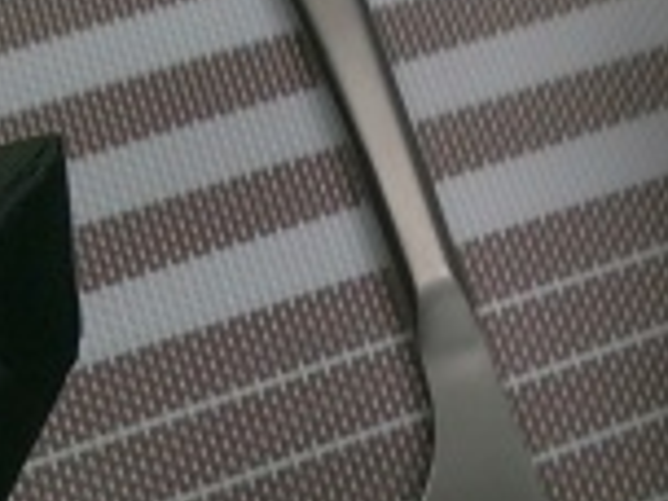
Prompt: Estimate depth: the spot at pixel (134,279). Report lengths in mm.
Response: 161

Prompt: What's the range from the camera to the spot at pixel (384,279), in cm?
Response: 16.3

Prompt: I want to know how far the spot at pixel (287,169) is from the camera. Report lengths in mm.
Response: 166

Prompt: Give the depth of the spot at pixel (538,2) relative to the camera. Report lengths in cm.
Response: 17.4

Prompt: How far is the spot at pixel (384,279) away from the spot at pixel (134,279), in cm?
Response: 4.2

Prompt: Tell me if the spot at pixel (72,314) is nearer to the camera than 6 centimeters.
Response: no

